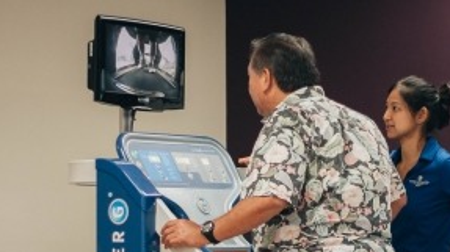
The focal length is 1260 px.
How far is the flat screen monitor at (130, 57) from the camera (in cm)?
380.7
